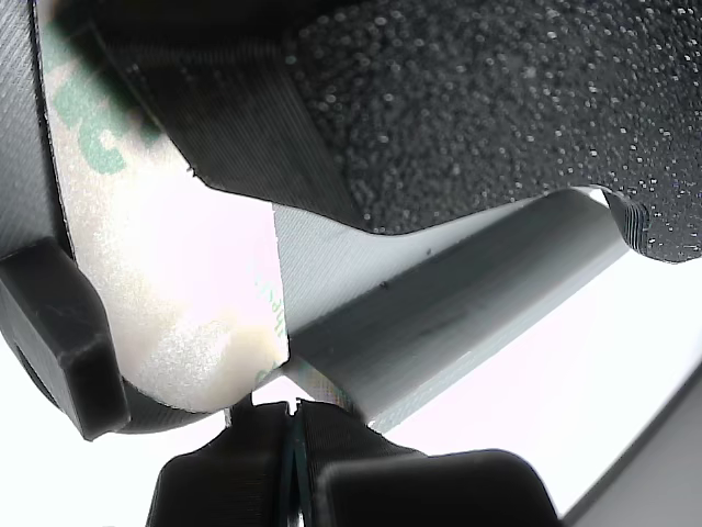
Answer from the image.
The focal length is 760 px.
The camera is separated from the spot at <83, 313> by 2.8 inches.
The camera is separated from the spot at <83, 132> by 3.1 inches.
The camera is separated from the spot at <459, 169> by 2.7 inches.
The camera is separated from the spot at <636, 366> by 21.0 inches.
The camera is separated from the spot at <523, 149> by 2.7 inches.
